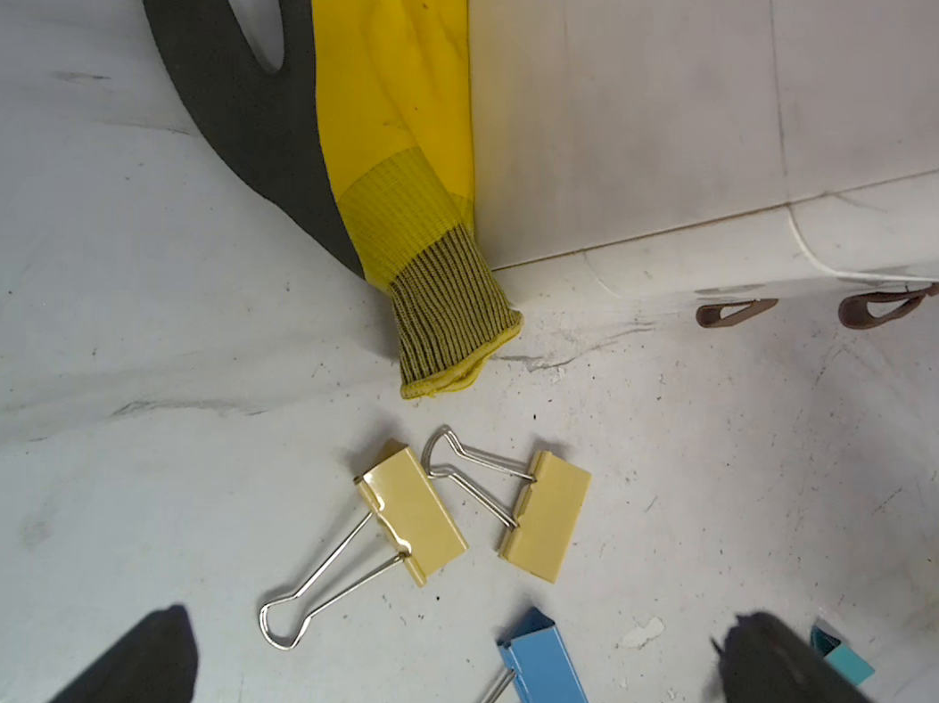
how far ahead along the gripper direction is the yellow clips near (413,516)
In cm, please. 12.0 centimetres.
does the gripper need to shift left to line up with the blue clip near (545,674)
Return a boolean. False
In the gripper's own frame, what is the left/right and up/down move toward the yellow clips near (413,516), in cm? 2.3 centimetres to the left / 9.5 centimetres down.
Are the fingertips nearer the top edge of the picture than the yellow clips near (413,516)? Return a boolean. False.
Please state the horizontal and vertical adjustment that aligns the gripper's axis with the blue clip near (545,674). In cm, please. 3.5 centimetres to the right / 18.1 centimetres down.
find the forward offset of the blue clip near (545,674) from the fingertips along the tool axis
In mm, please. 114 millimetres.
